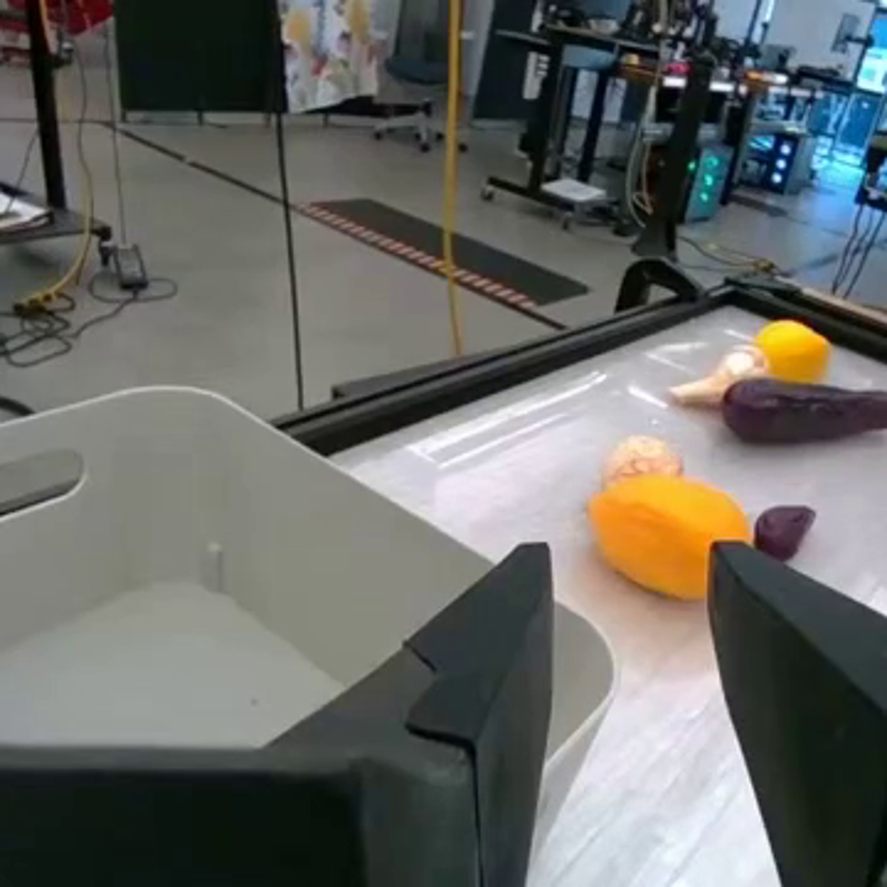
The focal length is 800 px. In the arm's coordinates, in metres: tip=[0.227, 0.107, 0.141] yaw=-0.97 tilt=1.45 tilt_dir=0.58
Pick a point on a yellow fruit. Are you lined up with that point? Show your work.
Yellow fruit: pixel (659, 516)
Where the gripper would land if it went straight down: below the picture
Offset right in the picture ≈ 0.056 m
Offset up in the picture ≈ 0.210 m
Picture right, in the arm's axes = (cos(yaw), sin(yaw)) = (cos(-0.97), sin(-0.97)) = (0.565, -0.825)
Picture up, in the arm's axes = (-sin(yaw), cos(yaw)) = (0.825, 0.565)
Move = offset right × picture right + offset up × picture up = 0.056 × (0.565, -0.825) + 0.210 × (0.825, 0.565) = (0.205, 0.072) m
New position = tip + move = (0.227, 0.107) + (0.205, 0.072) = (0.432, 0.179) m
Distance to move = √(0.205² + 0.072²) = 0.217 m
Lined up (within 0.02 m)? 0.217 ≥ 0.02, so no
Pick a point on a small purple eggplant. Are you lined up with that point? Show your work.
Small purple eggplant: pixel (784, 521)
Where the gripper would land if it went straight down: below the picture
Offset right in the picture ≈ 0.134 m
Offset up in the picture ≈ 0.259 m
Picture right, in the arm's axes = (cos(yaw), sin(yaw)) = (cos(-0.97), sin(-0.97)) = (0.565, -0.825)
Picture up, in the arm's axes = (-sin(yaw), cos(yaw)) = (0.825, 0.565)
Move = offset right × picture right + offset up × picture up = 0.134 × (0.565, -0.825) + 0.259 × (0.825, 0.565) = (0.289, 0.036) m
New position = tip + move = (0.227, 0.107) + (0.289, 0.036) = (0.516, 0.143) m
Distance to move = √(0.289² + 0.036²) = 0.291 m
Lined up (within 0.02 m)? 0.291 ≥ 0.02, so no
